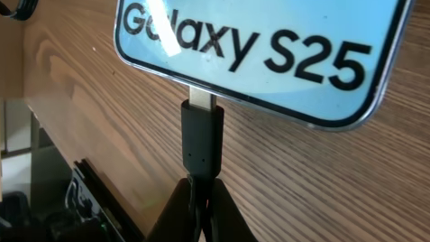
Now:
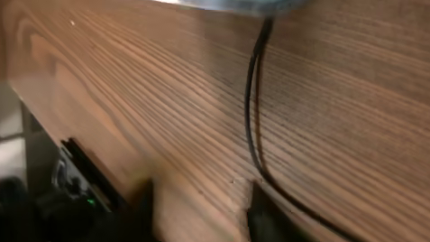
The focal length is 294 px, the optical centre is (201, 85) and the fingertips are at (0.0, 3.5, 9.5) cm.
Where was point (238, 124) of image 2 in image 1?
[256, 157]
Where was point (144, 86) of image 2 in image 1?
[162, 114]
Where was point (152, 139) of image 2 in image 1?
[168, 167]
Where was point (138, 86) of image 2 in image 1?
[156, 113]
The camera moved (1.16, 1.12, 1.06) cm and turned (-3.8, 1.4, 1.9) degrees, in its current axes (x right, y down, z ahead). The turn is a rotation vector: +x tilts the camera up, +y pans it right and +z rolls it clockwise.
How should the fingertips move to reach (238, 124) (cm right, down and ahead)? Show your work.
Match in image 1: (256, 157)
Lens distortion: small
With the camera's turn undone = (256, 157) rotated by (3.8, -1.4, -1.9) degrees = (250, 135)
Disparity in x = 250 - 238 = 12 px
Pixels from centre = 250 - 201 = 49 px
Depth = (focal length * move right - pixels from centre * move ahead) / disparity = (294 * 1.16 - 49 * 1.06) / 12 = (341.04 - 51.94) / 12 = 289.1 / 12 = 24.1 cm
Right of the camera = (x - centre x) * depth / focal length = (238 - 201) * 24.1 / 294 = 3.0 cm
Down from the camera = (y - centre y) * depth / focal length = (124 - 85) * 24.1 / 294 = 3.2 cm
From the fingertips = (right, down, depth) - fingertips = (3.0, 3.2, 24.1) - (0.0, 3.5, 9.5) = (3.0, -0.3, 14.6) cm
Would the fingertips close on that exact spot? no
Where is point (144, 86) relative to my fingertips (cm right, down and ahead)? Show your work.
Match in image 1: (162, 114)
Lens distortion: small
With the camera's turn undone = (162, 114) rotated by (3.8, -1.4, -1.9) degrees = (156, 96)
Disparity in x = 156 - 144 = 12 px
Pixels from centre = 156 - 201 = -45 px
Depth = (focal length * move right - pixels from centre * move ahead) / disparity = (294 * 1.16 - (-45) * 1.06) / 12 = (341.04 - (-47.7)) / 12 = 388.74 / 12 = 32.4 cm
Right of the camera = (x - centre x) * depth / focal length = (144 - 201) * 32.4 / 294 = -6.3 cm
Down from the camera = (y - centre y) * depth / focal length = (86 - 85) * 32.4 / 294 = 0.1 cm
From the fingertips = (right, down, depth) - fingertips = (-6.3, 0.1, 32.4) - (0.0, 3.5, 9.5) = (-6.3, -3.4, 22.9) cm
Would the fingertips close on that exact spot? no
